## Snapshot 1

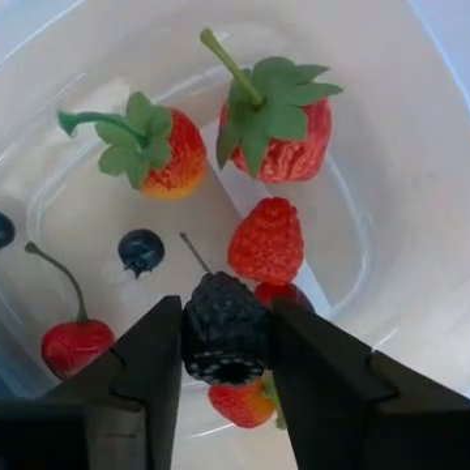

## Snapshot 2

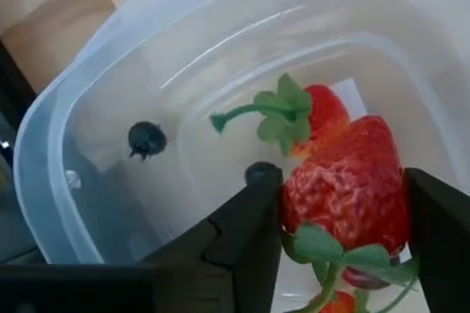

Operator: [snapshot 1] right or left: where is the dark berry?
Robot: Left.
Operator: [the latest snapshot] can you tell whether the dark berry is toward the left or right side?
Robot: Left.
